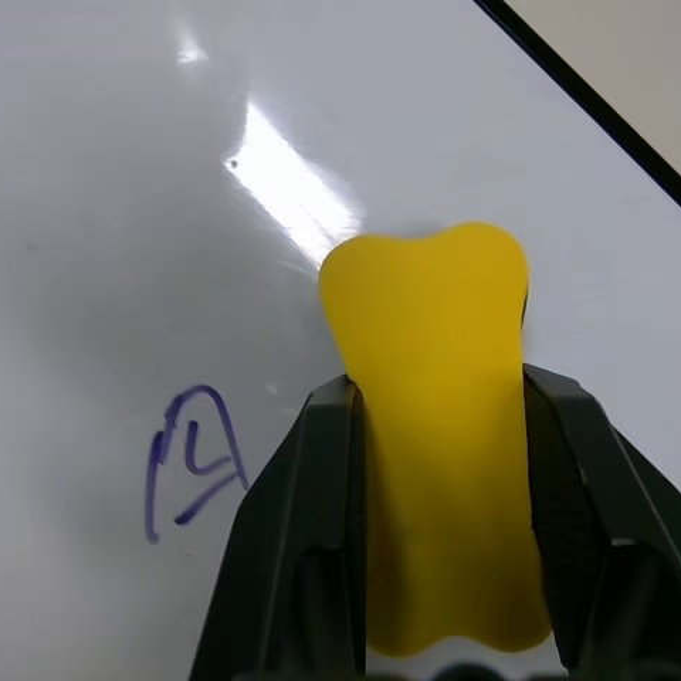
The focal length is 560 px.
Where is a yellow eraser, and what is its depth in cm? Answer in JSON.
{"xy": [423, 312], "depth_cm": 9.1}
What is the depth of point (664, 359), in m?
0.118
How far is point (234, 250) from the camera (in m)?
0.120
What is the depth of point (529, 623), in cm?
8.3
